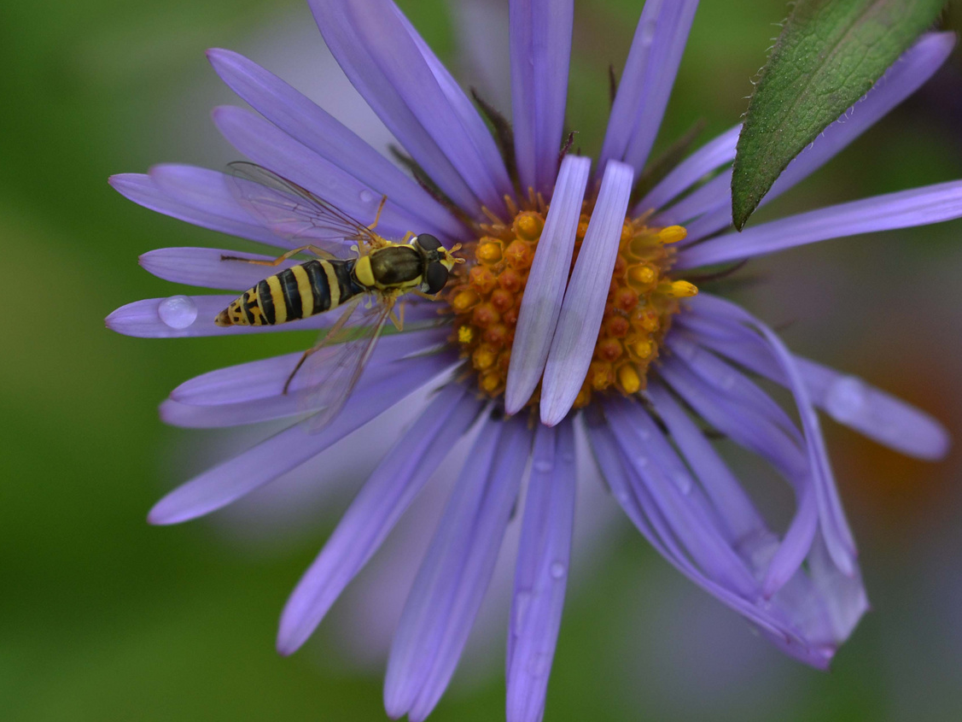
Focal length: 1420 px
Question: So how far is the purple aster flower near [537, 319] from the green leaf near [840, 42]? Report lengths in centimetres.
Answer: Just about 1.5 cm.

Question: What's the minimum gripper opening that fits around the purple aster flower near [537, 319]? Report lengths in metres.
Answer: Something like 0.036 m.

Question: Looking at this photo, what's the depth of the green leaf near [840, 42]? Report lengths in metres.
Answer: 0.053 m from the camera.

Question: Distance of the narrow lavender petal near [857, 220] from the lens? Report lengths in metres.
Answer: Close to 0.056 m.

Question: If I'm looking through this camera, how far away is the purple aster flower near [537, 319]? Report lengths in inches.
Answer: Estimated at 2.1 in.

